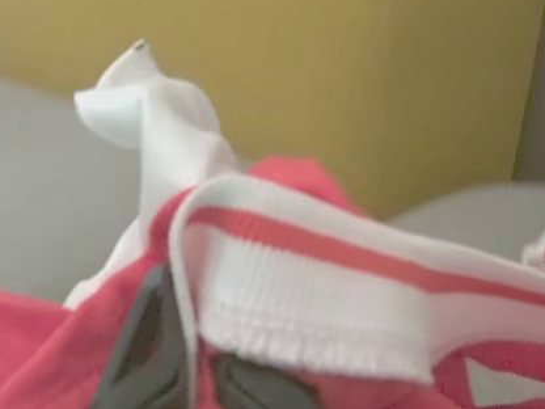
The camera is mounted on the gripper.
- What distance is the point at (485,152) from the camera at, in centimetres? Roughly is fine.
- About 82 cm.
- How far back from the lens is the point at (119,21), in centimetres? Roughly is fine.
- About 96 cm from the camera.
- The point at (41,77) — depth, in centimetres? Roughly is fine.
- 122 cm, roughly.
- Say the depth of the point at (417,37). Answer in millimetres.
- The point at (417,37) sits about 667 mm away.
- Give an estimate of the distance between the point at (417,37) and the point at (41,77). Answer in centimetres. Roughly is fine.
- roughly 82 cm
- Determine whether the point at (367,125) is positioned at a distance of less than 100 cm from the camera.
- Yep.
